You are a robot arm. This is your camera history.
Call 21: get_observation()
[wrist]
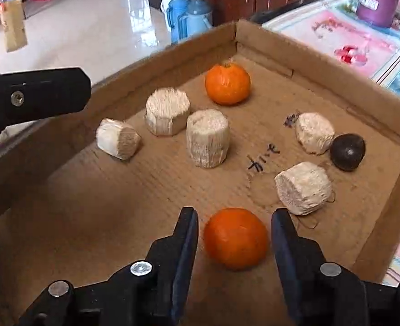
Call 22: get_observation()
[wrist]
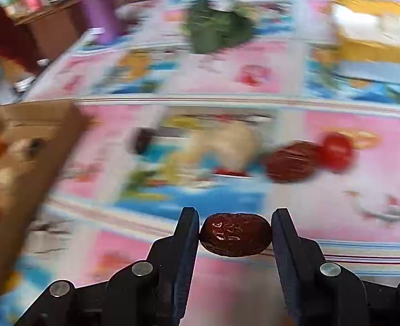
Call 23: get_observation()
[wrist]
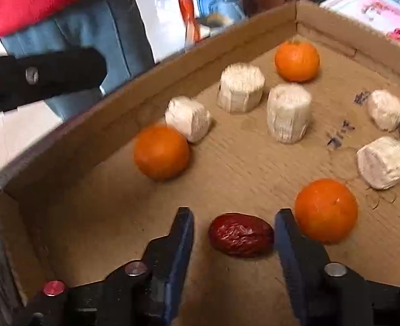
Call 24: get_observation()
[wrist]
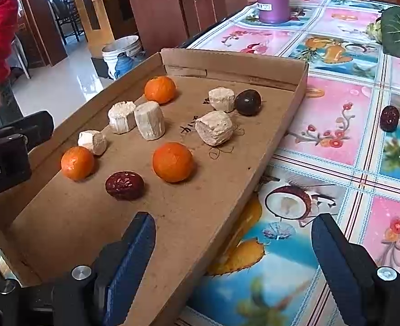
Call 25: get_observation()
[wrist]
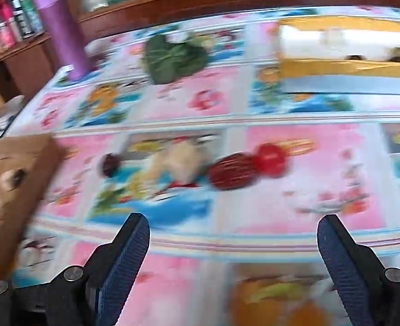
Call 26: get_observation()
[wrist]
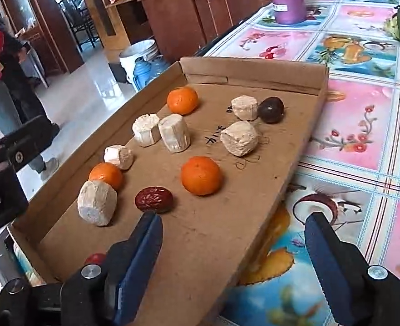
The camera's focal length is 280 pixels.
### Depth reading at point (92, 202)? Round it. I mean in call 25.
28 centimeters

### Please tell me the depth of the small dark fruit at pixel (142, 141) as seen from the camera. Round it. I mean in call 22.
25 centimeters

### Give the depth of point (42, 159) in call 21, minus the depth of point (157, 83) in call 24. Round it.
-11 centimeters

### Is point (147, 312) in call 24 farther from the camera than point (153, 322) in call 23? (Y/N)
Y

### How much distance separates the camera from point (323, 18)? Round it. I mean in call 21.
33 centimeters

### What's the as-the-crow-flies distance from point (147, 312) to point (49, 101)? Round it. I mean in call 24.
269 centimeters

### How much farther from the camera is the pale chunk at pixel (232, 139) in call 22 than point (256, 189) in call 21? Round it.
3 centimeters

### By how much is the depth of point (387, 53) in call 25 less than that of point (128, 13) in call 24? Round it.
159 centimeters

